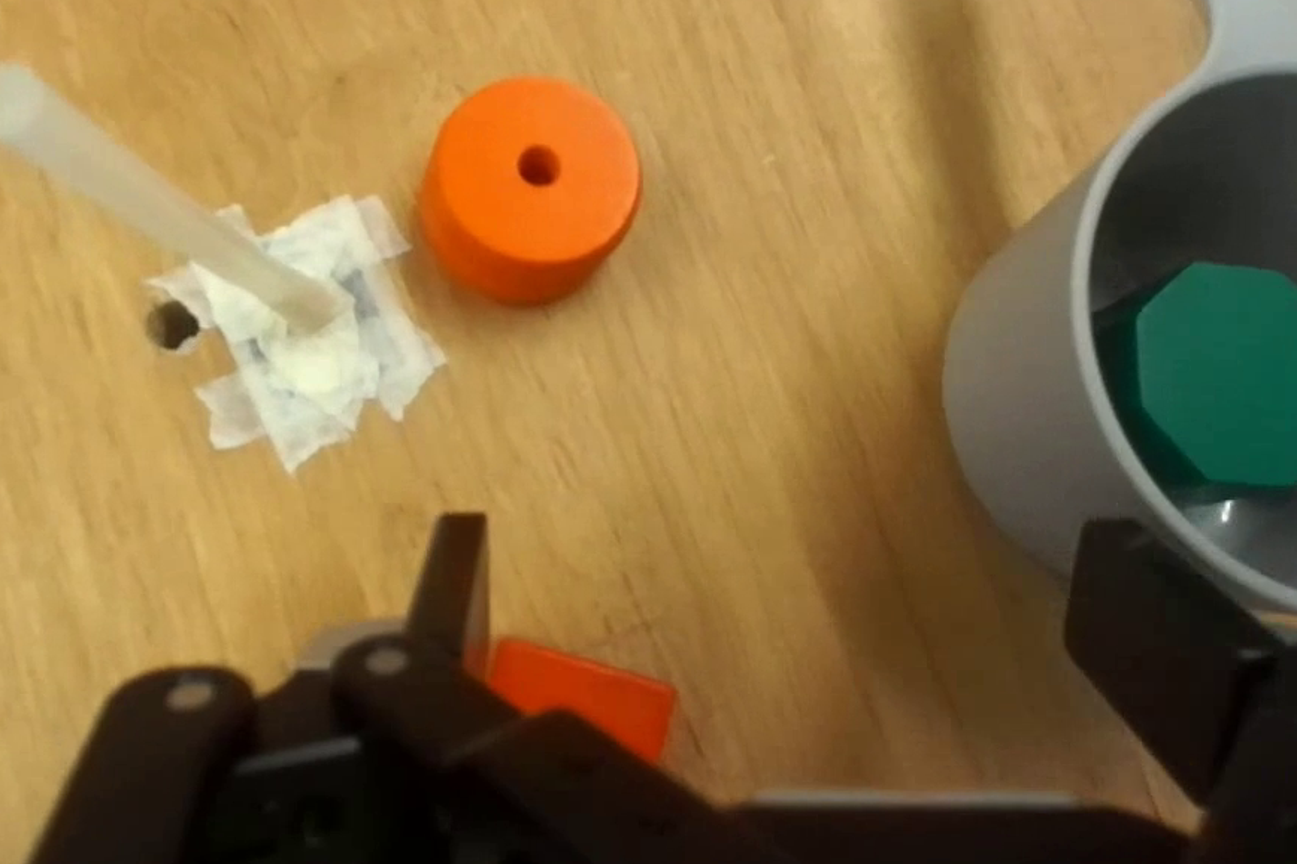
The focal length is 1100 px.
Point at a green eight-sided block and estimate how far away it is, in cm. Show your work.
Location: (1242, 375)
Endpoints: (1178, 274), (1286, 490)
Size in pixels = sqrt((1286 - 1178)^2 + (490 - 274)^2) = 241 px
Actual size ≈ 3.8 cm
Distance = focal length * actual size / size in pixels = 1100 * 3.8 / 241 = 17.3 cm
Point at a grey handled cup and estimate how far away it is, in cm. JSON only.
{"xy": [1011, 391], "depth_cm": 17.7}
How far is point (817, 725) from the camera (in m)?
0.199
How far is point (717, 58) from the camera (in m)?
0.221
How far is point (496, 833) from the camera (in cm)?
9.1
